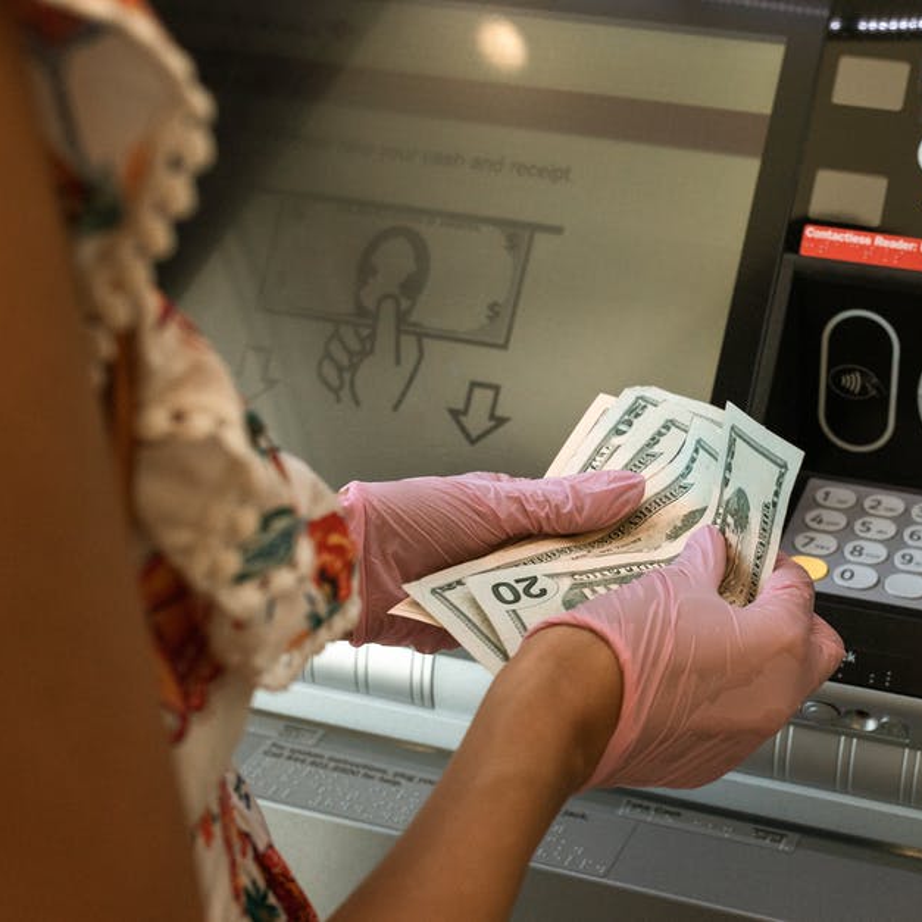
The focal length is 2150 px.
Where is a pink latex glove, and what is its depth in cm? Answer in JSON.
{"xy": [702, 668], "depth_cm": 88.1}
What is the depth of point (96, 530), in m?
0.595
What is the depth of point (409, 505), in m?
1.000
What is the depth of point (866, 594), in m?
1.007
